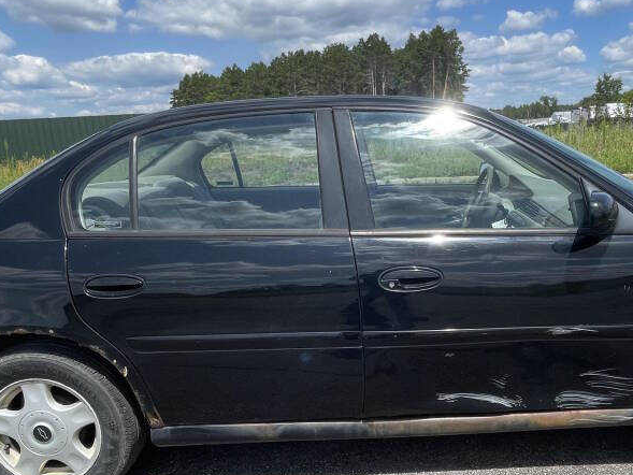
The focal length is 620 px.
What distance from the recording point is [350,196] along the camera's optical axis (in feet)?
8.28

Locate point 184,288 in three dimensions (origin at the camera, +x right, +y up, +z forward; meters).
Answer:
(-0.50, -0.20, 2.48)

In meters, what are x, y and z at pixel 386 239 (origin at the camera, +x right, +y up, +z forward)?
(0.28, -0.01, 2.44)

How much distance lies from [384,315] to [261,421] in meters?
0.71

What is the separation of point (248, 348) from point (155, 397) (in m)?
0.46

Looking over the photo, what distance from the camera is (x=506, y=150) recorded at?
2.62 metres

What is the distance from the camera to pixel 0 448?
2.73 meters

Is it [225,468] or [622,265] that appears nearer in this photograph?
[622,265]

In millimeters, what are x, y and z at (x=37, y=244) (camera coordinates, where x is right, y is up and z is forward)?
(-1095, -28, 2591)

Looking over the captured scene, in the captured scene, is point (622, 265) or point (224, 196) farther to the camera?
point (224, 196)

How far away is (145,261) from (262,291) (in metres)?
0.47

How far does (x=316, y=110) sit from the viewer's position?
8.86ft

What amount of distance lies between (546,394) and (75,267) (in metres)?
1.96

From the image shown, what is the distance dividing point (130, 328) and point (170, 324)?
16cm

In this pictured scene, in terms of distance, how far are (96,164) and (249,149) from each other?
2.13 feet

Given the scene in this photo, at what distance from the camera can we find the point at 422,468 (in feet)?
9.11

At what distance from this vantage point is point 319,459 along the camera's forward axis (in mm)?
2954

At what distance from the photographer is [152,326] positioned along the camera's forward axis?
8.25 feet

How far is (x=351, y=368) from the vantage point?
248 cm

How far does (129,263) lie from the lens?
8.26 feet
